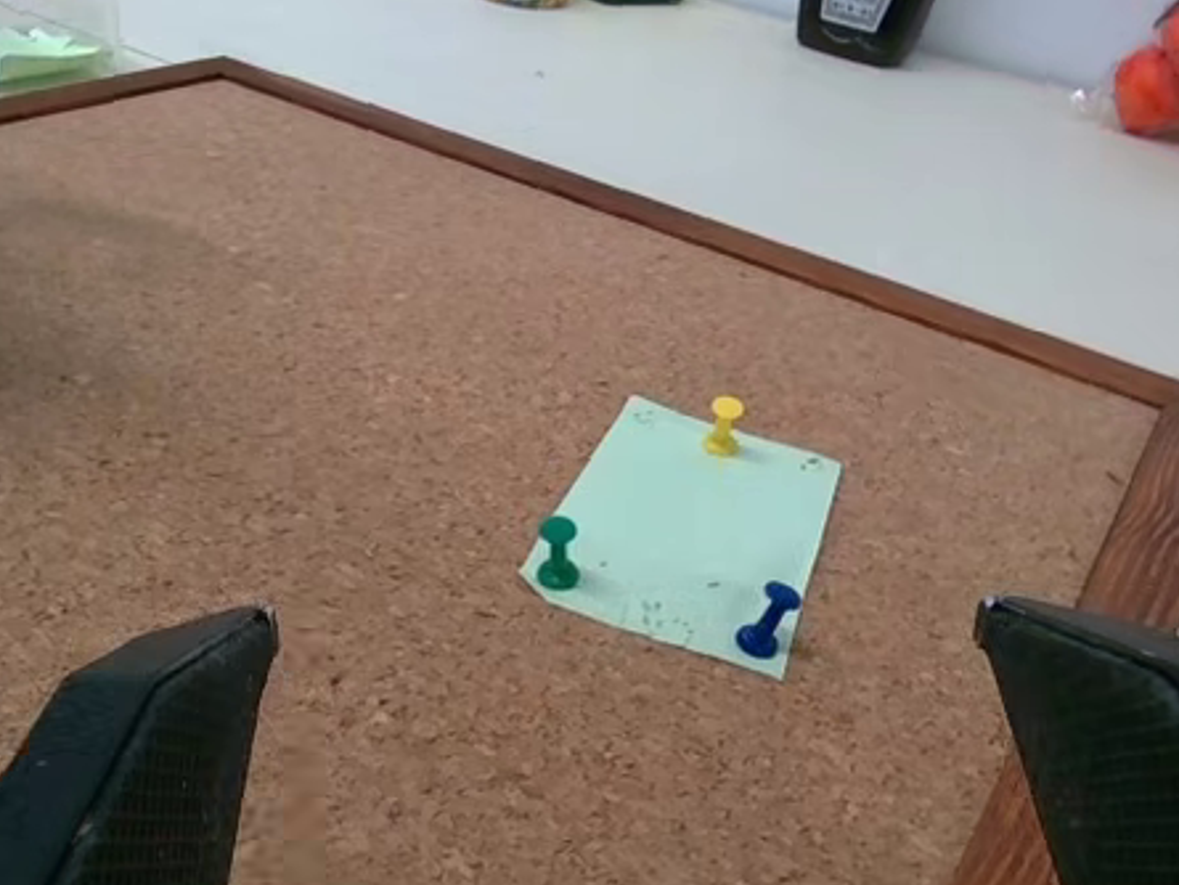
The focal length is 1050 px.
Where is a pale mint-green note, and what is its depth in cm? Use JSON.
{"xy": [692, 536], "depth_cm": 20.2}
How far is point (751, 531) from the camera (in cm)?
20.4
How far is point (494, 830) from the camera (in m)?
0.145
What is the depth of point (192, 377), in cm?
22.9
